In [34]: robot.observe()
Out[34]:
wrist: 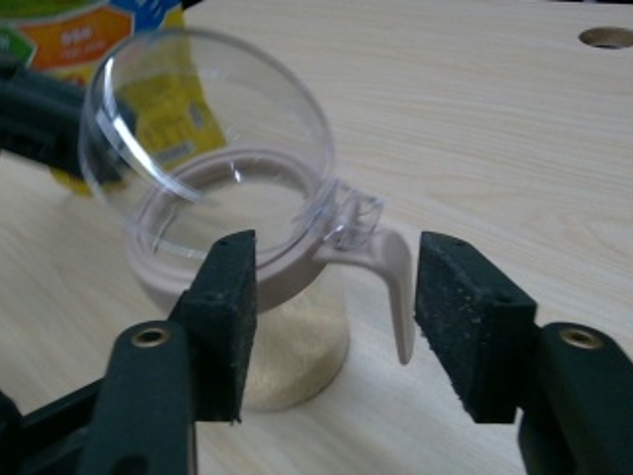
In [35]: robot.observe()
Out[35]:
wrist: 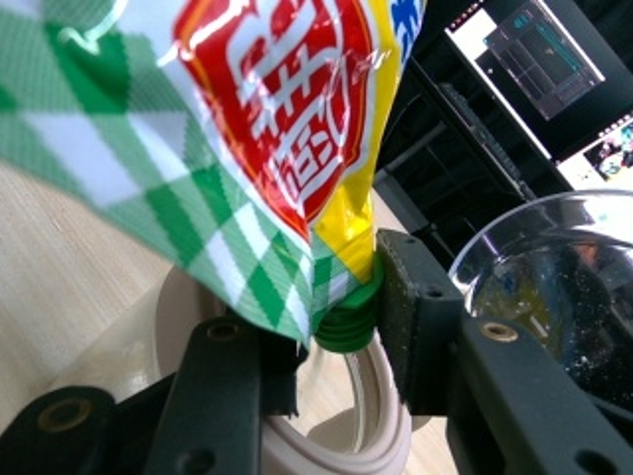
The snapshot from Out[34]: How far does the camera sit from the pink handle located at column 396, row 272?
0.135 m

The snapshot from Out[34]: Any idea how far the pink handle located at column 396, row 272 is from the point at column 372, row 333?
0.096 m

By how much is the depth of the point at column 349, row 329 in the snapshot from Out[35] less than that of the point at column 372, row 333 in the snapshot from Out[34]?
0.134 m

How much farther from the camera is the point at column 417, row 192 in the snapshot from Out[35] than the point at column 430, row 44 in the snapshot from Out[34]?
1.682 m

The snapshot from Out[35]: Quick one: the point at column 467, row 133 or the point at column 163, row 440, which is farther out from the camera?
the point at column 467, row 133

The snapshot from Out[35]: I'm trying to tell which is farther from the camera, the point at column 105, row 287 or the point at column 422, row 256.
the point at column 105, row 287

